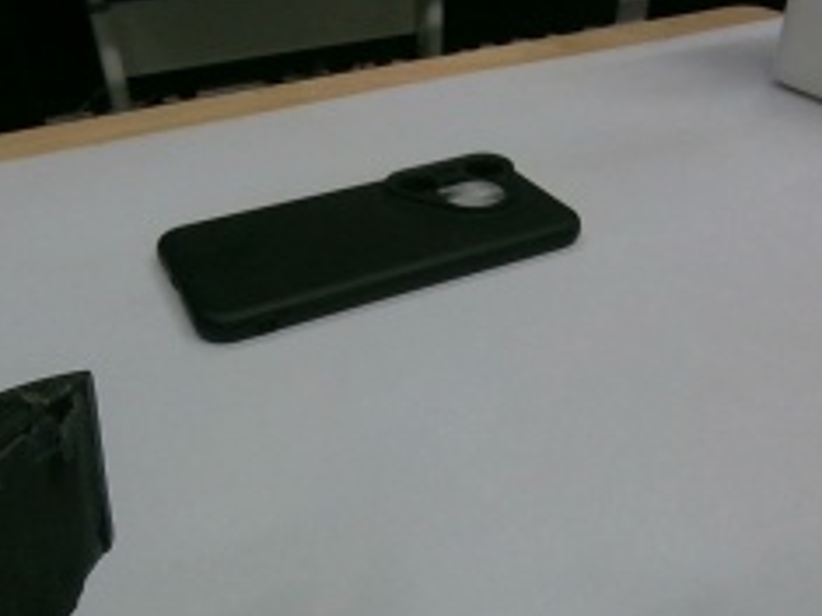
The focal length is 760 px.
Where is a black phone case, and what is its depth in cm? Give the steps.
Position in the image: (365, 250)
Edge pixels: (178, 291), (551, 196)
Apparent span = √((551 - 178)² + (291 - 196)²) = 385 px
Actual span ≈ 16.2 cm
Depth = focal length · actual span / apparent span = 760 · 16.2 / 385 = 32.0 cm
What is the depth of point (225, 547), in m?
0.200
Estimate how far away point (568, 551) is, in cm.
19.9
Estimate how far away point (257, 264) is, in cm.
29.1
